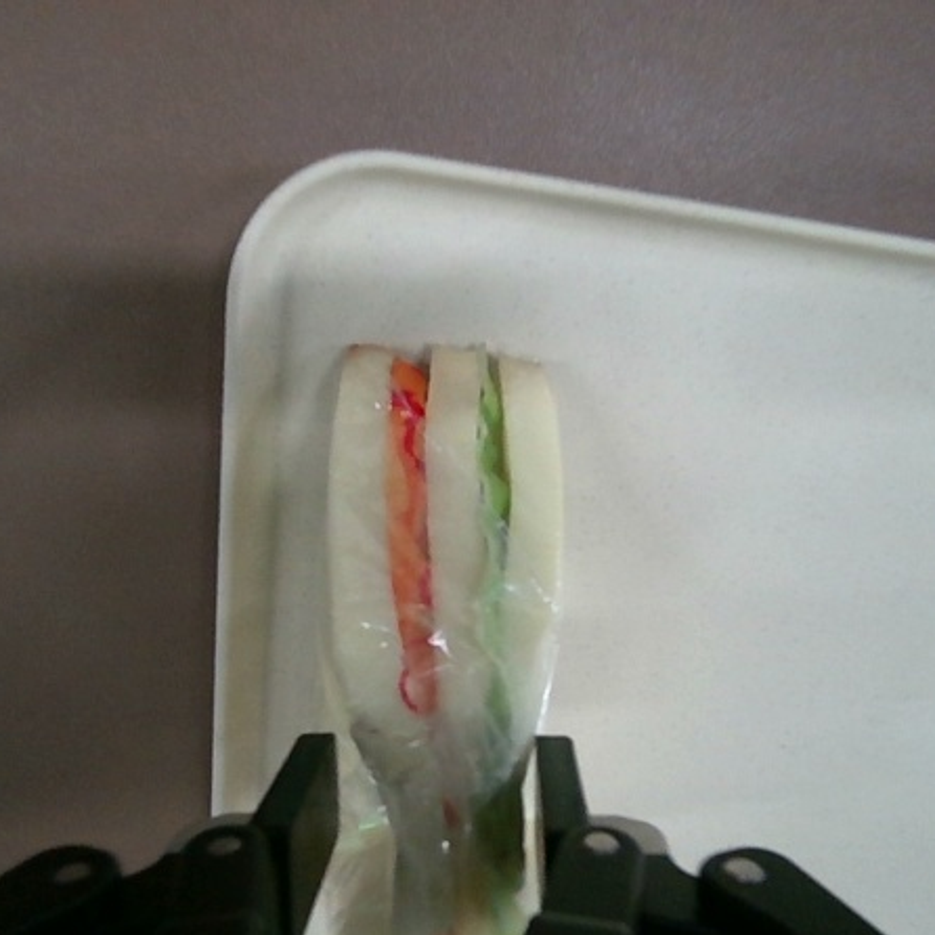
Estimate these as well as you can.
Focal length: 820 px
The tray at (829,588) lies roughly 5.0 in from the fingertips.
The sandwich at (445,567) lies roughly 1.7 in from the fingertips.
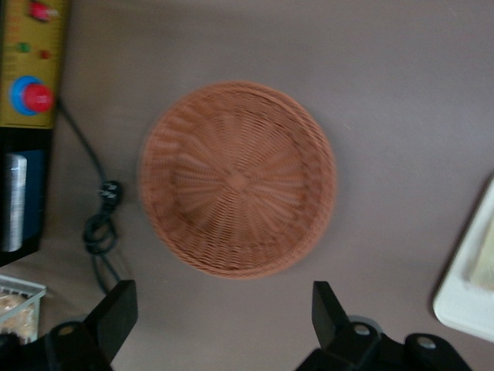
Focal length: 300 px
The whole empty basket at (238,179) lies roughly 12.8 in from the fingertips.
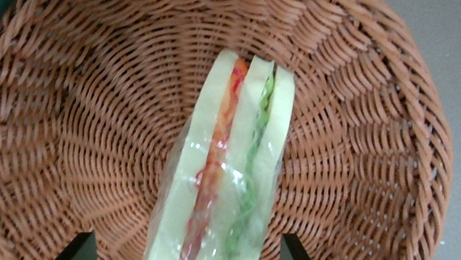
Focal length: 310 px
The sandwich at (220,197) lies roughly 1.4 in from the fingertips.
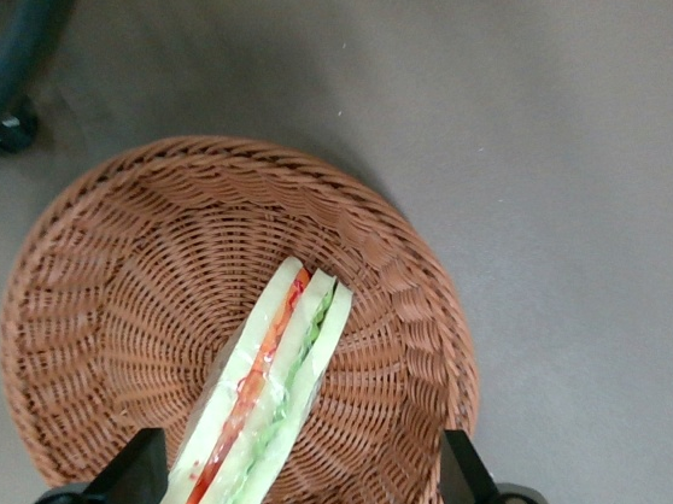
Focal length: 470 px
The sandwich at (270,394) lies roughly 3.1 in from the fingertips.
